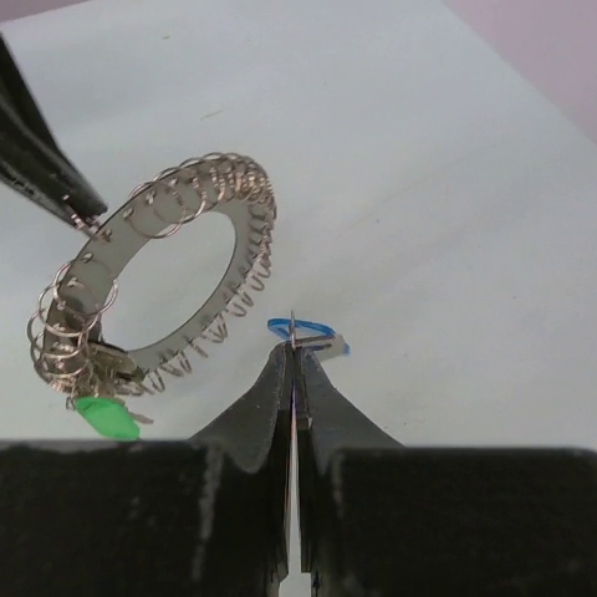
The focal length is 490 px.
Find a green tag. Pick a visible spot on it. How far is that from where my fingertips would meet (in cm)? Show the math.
Where the fingertips would meet: pixel (294, 357), depth ≈ 14.9 cm
Green tag: pixel (108, 416), depth ≈ 24.3 cm
Forward = object depth - fingertip depth = 24.3 - 14.9 = 9.4 cm
Right of the fingertips ≈ -9.4 cm
Down from the fingertips ≈ 4.0 cm
Total distance = sqrt(forward^2 + right^2 + down^2) = sqrt(9.4^2 + (-9.4)^2 + 4.0^2) = 13.9 cm
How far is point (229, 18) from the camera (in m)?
0.611
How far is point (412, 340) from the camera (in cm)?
43.9
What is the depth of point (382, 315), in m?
0.447
